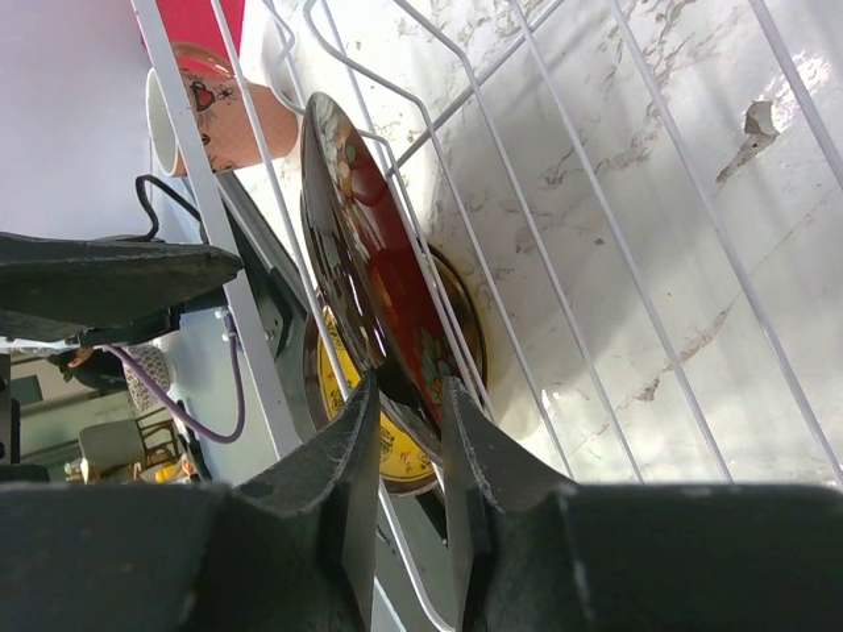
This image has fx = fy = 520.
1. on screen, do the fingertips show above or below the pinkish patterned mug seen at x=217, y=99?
below
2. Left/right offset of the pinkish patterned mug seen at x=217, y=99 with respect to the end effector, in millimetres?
125 left
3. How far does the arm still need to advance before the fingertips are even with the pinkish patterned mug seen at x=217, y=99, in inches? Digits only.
9.4
